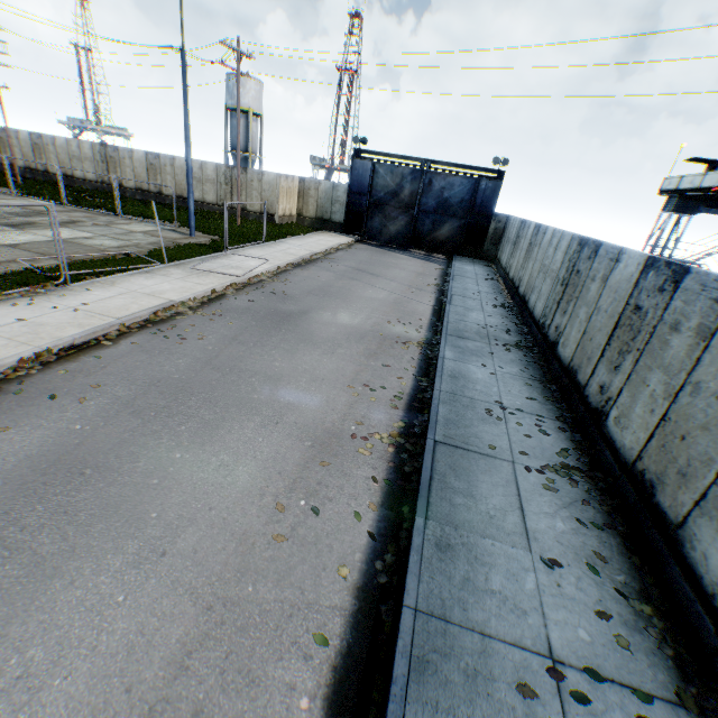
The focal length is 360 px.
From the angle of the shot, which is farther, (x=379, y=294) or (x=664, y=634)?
(x=379, y=294)

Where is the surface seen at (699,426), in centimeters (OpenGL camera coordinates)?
(413, -82, -436)

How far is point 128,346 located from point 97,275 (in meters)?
5.56

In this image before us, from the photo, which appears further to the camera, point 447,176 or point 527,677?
point 447,176

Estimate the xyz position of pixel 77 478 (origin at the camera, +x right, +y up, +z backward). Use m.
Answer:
(-3.70, -1.57, -4.72)

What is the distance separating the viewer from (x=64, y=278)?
391 inches

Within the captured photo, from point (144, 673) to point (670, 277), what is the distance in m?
8.22

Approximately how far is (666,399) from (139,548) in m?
7.02

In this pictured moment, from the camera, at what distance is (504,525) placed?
4832mm

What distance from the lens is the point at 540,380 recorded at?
9.20 m

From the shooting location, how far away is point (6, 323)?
7.71 meters

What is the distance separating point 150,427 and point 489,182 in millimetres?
26986

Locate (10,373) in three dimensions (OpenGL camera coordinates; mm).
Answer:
(-6296, -253, -6488)

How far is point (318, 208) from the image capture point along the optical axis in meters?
29.1

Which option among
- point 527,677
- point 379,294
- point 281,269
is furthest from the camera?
point 281,269

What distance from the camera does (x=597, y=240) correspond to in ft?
28.9

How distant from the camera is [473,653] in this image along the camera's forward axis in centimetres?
341

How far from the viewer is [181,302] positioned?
10.5 meters

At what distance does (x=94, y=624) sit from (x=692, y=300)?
8016mm

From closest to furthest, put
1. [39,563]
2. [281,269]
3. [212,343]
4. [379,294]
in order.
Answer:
[39,563] < [212,343] < [379,294] < [281,269]

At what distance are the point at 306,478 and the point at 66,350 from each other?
6.06 metres

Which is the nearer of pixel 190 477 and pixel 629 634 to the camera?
pixel 629 634

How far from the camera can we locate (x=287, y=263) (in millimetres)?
16953
